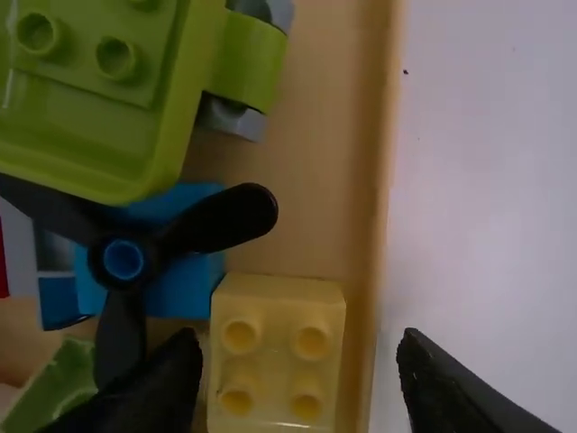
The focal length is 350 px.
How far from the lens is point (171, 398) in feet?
0.246

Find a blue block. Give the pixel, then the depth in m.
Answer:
(185, 287), 0.084 m

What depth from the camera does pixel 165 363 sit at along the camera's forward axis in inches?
2.84

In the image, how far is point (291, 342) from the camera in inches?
3.25

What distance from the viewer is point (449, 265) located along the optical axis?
102 mm

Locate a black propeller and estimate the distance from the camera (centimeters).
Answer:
(217, 219), 7.7 centimeters

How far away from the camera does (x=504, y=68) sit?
9.3 cm

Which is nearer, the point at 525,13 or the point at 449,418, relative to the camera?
the point at 449,418

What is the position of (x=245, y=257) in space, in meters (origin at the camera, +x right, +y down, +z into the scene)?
(-0.014, 0.011, 0.100)

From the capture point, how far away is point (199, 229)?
77mm

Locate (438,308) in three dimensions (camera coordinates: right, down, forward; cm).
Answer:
(4.2, 2.6, 10.4)

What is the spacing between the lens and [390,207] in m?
0.099

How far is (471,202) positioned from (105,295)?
9.8cm

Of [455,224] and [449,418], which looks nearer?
[449,418]

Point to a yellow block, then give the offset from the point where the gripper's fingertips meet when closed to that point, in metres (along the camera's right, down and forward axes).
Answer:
(277,353), offset (-0.005, -0.003, -0.011)

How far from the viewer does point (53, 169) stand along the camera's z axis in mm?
61

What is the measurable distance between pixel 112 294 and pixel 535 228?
0.113 meters

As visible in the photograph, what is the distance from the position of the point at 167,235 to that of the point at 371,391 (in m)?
0.077

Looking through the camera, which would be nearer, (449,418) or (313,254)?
(449,418)

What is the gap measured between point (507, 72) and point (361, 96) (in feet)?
0.130
